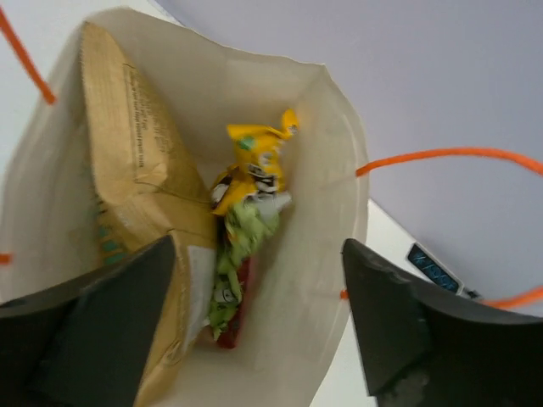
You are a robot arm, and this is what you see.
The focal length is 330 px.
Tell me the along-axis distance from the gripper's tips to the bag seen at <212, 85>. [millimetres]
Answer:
Still 120 millimetres.
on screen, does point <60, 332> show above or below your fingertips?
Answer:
In the picture, point <60, 332> is below the fingertips.
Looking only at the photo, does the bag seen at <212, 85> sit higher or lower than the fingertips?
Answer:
In the photo, the bag seen at <212, 85> appears higher than the fingertips.
